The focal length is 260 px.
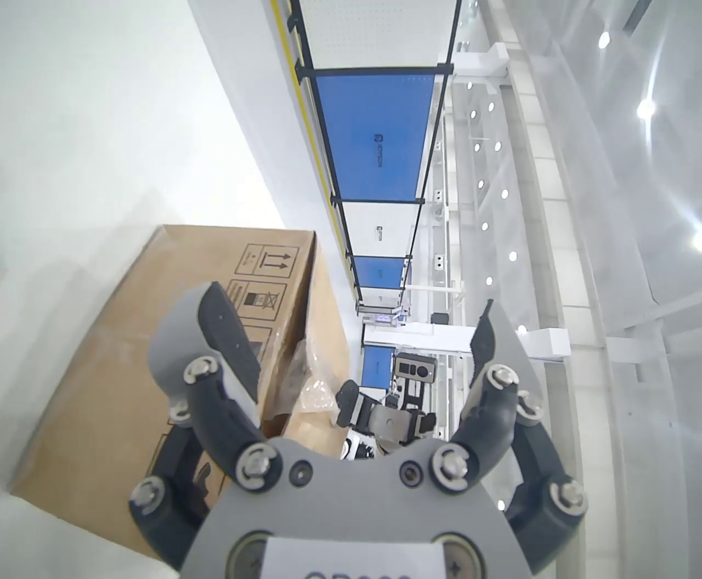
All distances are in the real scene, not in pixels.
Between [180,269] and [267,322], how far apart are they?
10.4 centimetres

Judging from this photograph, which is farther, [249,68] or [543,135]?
[543,135]

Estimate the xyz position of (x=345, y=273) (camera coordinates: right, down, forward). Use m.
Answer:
(-0.203, -0.274, 4.573)

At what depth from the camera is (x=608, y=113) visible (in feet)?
16.507

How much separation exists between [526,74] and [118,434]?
11154 mm

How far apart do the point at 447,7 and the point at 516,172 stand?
8.059 metres

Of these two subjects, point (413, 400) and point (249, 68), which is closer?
point (413, 400)

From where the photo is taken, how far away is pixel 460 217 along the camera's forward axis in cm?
854.7

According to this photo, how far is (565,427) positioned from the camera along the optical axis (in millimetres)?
5398

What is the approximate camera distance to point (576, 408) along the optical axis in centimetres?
489.3

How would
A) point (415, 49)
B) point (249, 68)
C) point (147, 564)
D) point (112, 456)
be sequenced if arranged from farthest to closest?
1. point (415, 49)
2. point (249, 68)
3. point (147, 564)
4. point (112, 456)

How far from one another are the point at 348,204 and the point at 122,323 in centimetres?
325.5

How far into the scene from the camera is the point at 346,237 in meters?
3.974

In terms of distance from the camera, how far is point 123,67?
0.199 meters

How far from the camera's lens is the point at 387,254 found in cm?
423.0

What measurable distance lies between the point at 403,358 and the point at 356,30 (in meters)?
2.209

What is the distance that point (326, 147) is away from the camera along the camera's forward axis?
8.405 ft

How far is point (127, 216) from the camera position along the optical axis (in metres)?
0.222

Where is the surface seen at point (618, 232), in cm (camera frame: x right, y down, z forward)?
(525.5, -114.3, 493.3)

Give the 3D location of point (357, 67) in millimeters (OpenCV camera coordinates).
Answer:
(0, -1638, 1860)

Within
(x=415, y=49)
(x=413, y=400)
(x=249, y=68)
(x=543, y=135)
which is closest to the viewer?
(x=413, y=400)

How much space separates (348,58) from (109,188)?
226.1cm

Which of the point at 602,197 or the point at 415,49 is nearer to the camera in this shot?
the point at 415,49
